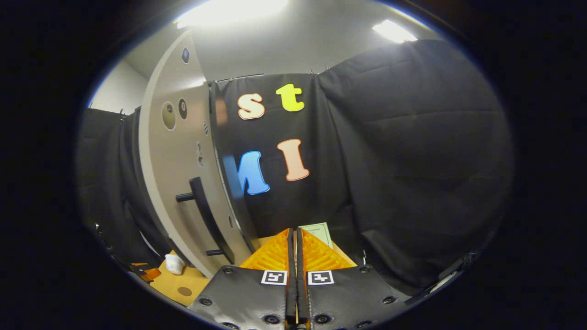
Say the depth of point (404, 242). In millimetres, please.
580
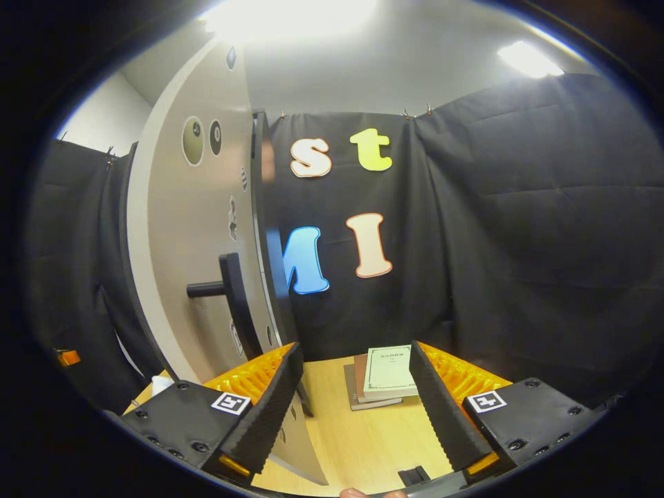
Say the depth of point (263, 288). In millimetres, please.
399
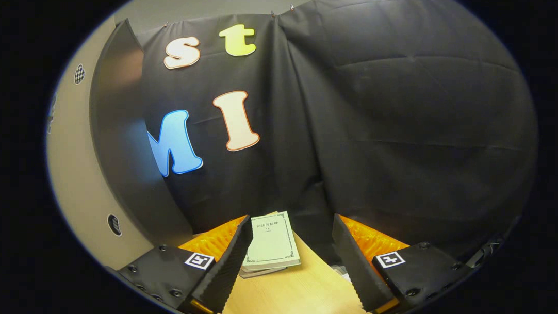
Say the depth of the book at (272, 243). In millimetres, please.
448
